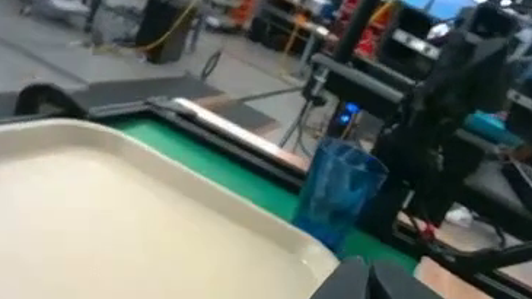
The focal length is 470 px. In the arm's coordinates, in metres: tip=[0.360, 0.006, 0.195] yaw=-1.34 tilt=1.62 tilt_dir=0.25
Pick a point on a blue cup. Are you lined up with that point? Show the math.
Blue cup: at (346, 175)
Going straight down, the gripper lands: below the picture
Gap right in the picture ≈ 0.046 m
Gap up in the picture ≈ 0.399 m
Picture right, in the arm's axes = (cos(yaw), sin(yaw)) = (cos(-1.34), sin(-1.34)) = (0.229, -0.973)
Picture up, in the arm's axes = (-sin(yaw), cos(yaw)) = (0.973, 0.229)
Move = gap right × picture right + gap up × picture up = 0.046 × (0.229, -0.973) + 0.399 × (0.973, 0.229) = (0.399, 0.047) m
Target = tip + move = (0.360, 0.006) + (0.399, 0.047) = (0.759, 0.053) m
Length of the move = √(0.399² + 0.047²) = 0.402 m
Lined up (within 0.02 m)? 0.402 ≥ 0.02, so no
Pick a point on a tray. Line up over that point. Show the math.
Tray: at (61, 257)
Going straight down, the gripper lands: below the picture
Gap right in the picture ≈ -0.146 m
Gap up in the picture ≈ 0.228 m
Picture right, in the arm's axes = (cos(yaw), sin(yaw)) = (cos(-1.34), sin(-1.34)) = (0.229, -0.973)
Picture up, in the arm's axes = (-sin(yaw), cos(yaw)) = (0.973, 0.229)
Move = gap right × picture right + gap up × picture up = -0.146 × (0.229, -0.973) + 0.228 × (0.973, 0.229) = (0.188, 0.194) m
Target = tip + move = (0.360, 0.006) + (0.188, 0.194) = (0.548, 0.200) m
Length of the move = √(0.188² + 0.194²) = 0.270 m
Already lined up (within 0.02 m)? 0.270 ≥ 0.02, so no
